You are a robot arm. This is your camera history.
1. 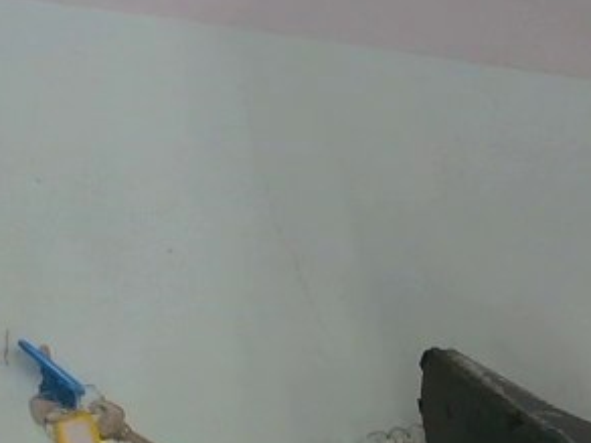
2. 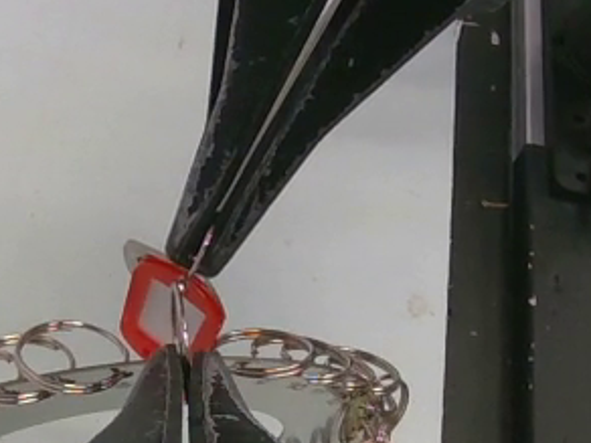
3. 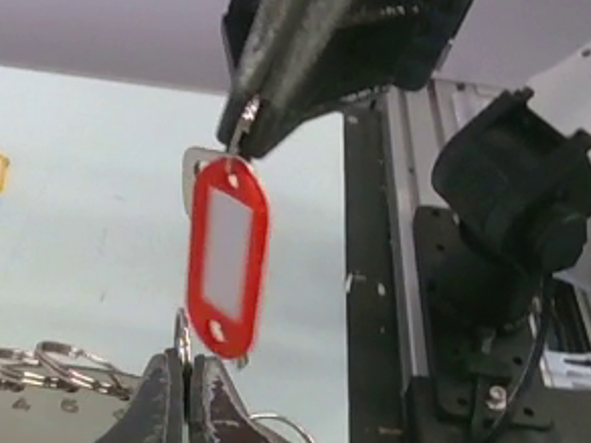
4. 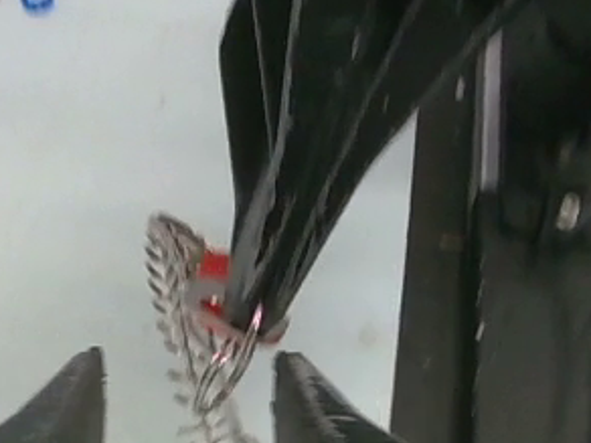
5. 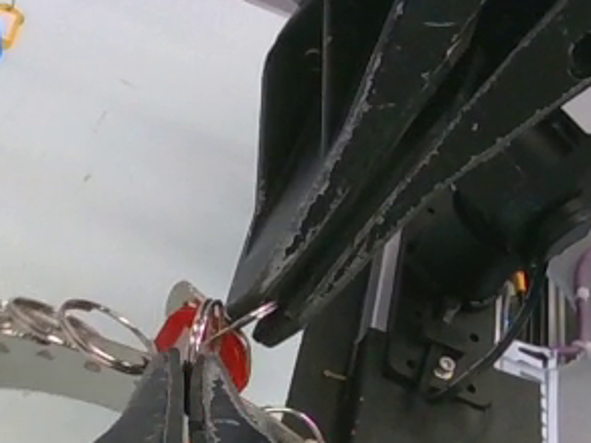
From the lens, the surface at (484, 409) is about 49 centimeters away.
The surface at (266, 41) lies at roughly 69 centimeters from the camera.
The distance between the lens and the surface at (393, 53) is 15 centimeters.
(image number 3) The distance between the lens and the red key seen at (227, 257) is 17 centimeters.
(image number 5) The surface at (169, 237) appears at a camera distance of 50 centimeters.
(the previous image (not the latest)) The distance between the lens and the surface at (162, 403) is 40 centimeters.
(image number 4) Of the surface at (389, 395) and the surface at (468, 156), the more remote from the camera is the surface at (468, 156).
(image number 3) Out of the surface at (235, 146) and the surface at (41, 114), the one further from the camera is the surface at (41, 114).
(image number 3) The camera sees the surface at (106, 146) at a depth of 65 centimeters.
